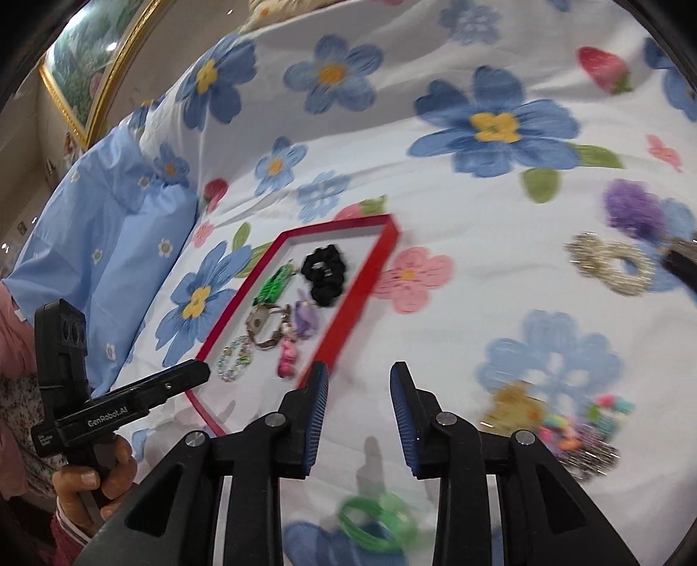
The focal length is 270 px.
Prompt: Depth to point [433, 298], please.
Response: ~227 mm.

Prompt: Not the pixel distance, the real one: how far is point [173, 191] from point [433, 298]?
Response: ~786 mm.

Prompt: How far is it from point [378, 141] over to point [283, 178]?
Response: ~203 mm.

Prompt: Point [231, 220] is how far from the camera?
Response: ~568 mm.

Prompt: I need to know: is point [186, 248] nearer the camera than point [378, 141] is?
Response: No.

Prompt: Depth estimate for point [173, 191], please.
Response: ~648 mm.

